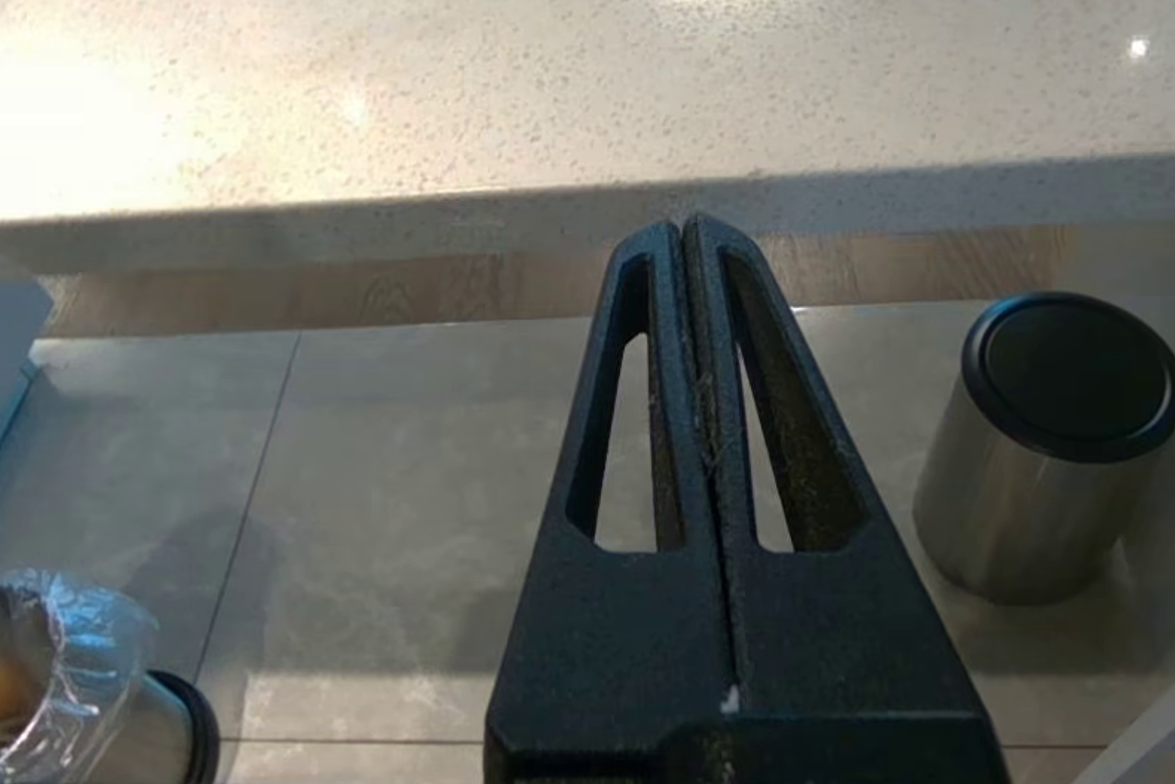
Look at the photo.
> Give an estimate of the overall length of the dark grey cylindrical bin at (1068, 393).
34.7 centimeters
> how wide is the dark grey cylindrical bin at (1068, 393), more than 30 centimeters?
no
